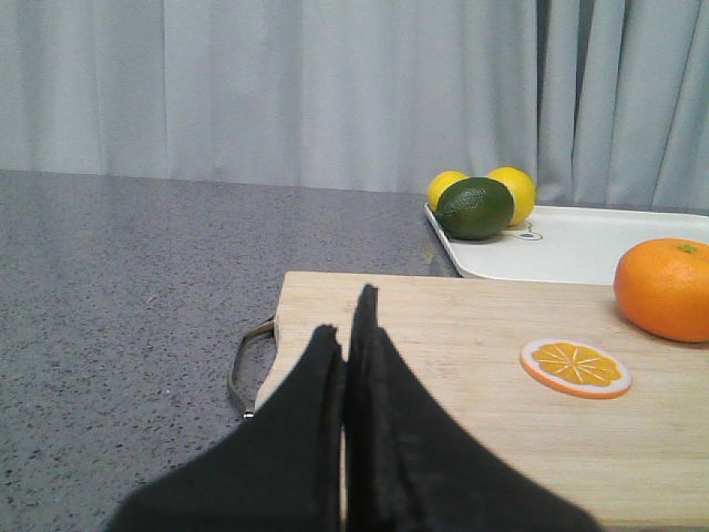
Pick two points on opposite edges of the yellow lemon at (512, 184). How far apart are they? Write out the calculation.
Actual size: about 6.4 cm
Opposite edges: (504, 166), (527, 215)
Size in the image = sqrt((527 - 504)^2 + (215 - 166)^2) = 54 px
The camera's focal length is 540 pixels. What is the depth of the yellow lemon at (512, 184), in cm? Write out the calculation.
Depth = focal length * actual size / size in the image = 540 * 6.4 / 54 = 64.0 cm
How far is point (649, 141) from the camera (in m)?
0.777
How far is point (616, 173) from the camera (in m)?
0.793
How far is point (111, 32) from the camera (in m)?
0.691
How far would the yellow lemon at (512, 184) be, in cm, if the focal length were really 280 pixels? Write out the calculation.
Depth = focal length * actual size / size in the image = 280 * 6.4 / 54 = 33.2 cm
